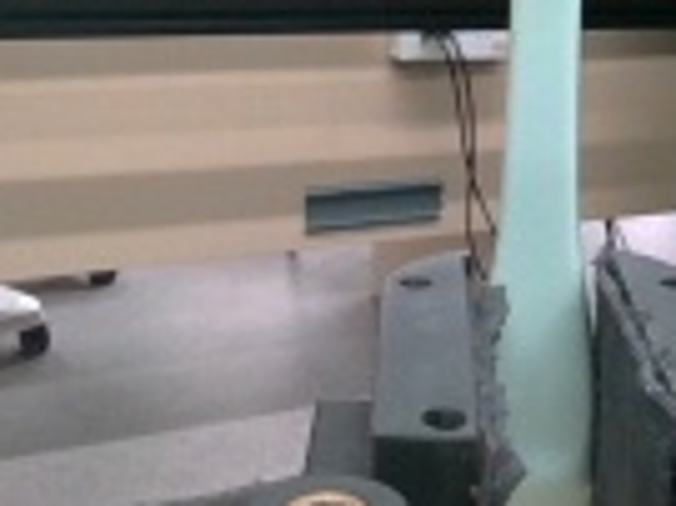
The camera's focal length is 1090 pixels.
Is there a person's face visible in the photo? No, there is no person's face in view.
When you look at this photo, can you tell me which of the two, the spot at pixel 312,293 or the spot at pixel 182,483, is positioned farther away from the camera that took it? The spot at pixel 312,293
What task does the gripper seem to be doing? Gripping a pale green elongated object
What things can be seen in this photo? A pale green elongated object between dark grey gripper jaws, a beige panel with a dark rectangular slot, dark cables, a grey floor and black caster wheels.
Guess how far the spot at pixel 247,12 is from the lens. 3.6 feet
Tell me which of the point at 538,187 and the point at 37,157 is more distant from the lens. The point at 37,157
